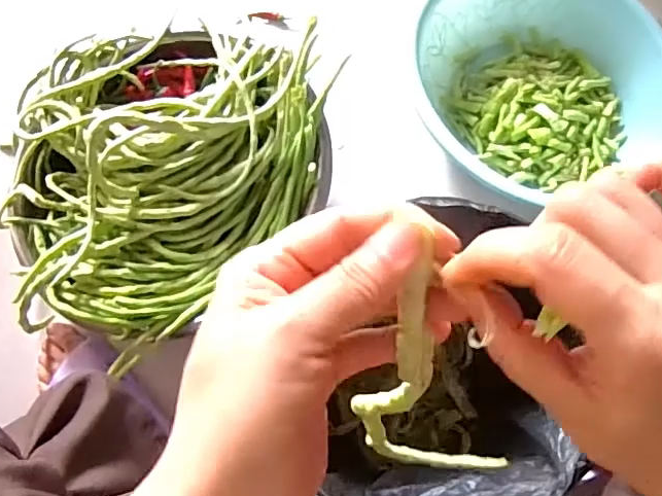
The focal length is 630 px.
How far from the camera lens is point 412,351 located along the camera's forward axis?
23.5cm

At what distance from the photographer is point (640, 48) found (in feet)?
2.375

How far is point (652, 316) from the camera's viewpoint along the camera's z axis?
158mm

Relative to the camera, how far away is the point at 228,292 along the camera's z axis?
21.2cm

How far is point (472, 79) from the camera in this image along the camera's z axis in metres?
0.804

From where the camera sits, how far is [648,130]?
72.5cm

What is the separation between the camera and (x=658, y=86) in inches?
27.99
